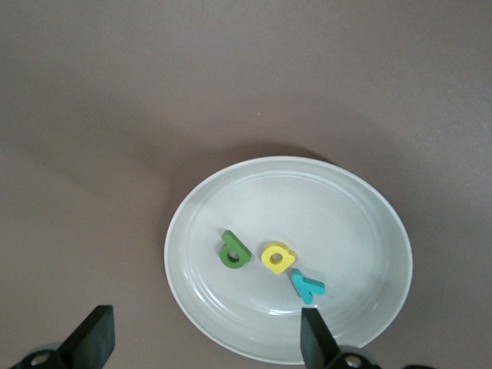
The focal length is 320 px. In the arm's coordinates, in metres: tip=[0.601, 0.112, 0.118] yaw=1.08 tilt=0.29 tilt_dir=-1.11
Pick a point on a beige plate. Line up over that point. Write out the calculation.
Beige plate: pixel (377, 206)
Spot straight below the gripper: (240, 222)
Gap right in the picture ≈ 0.104 m
Gap up in the picture ≈ 0.025 m
Picture right, in the arm's axes = (cos(yaw), sin(yaw)) = (cos(1.08), sin(1.08)) = (0.471, 0.882)
Picture up, in the arm's axes = (-sin(yaw), cos(yaw)) = (-0.882, 0.471)
Move = gap right * picture right + gap up * picture up = 0.104 * (0.471, 0.882) + 0.025 * (-0.882, 0.471) = (0.027, 0.104) m
Target = tip + move = (0.601, 0.112) + (0.027, 0.104) = (0.628, 0.216) m
Length of the move = sqrt(0.027^2 + 0.104^2) = 0.107 m
Lined up already (within 0.02 m)? 0.107 >= 0.02, so no
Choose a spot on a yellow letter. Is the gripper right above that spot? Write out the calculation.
Yellow letter: pixel (278, 257)
Spot straight below the gripper: (240, 222)
Gap right in the picture ≈ 0.033 m
Gap up in the picture ≈ -0.032 m
Picture right, in the arm's axes = (cos(yaw), sin(yaw)) = (cos(1.08), sin(1.08)) = (0.471, 0.882)
Picture up, in the arm's axes = (-sin(yaw), cos(yaw)) = (-0.882, 0.471)
Move = gap right * picture right + gap up * picture up = 0.033 * (0.471, 0.882) + (-0.032) * (-0.882, 0.471) = (0.044, 0.014) m
Target = tip + move = (0.601, 0.112) + (0.044, 0.014) = (0.645, 0.126) m
Length of the move = sqrt(0.044^2 + 0.014^2) = 0.046 m
Lined up (within 0.02 m)? 0.046 >= 0.02, so no
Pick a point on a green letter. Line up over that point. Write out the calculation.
Green letter: pixel (233, 251)
Spot straight below the gripper: (240, 222)
Gap right in the picture ≈ -0.005 m
Gap up in the picture ≈ -0.025 m
Picture right, in the arm's axes = (cos(yaw), sin(yaw)) = (cos(1.08), sin(1.08)) = (0.471, 0.882)
Picture up, in the arm's axes = (-sin(yaw), cos(yaw)) = (-0.882, 0.471)
Move = gap right * picture right + gap up * picture up = -0.005 * (0.471, 0.882) + (-0.025) * (-0.882, 0.471) = (0.020, -0.016) m
Target = tip + move = (0.601, 0.112) + (0.020, -0.016) = (0.621, 0.096) m
Length of the move = sqrt(0.020^2 + (-0.016)^2) = 0.026 m
Lined up already (within 0.02 m)? 0.026 >= 0.02, so no
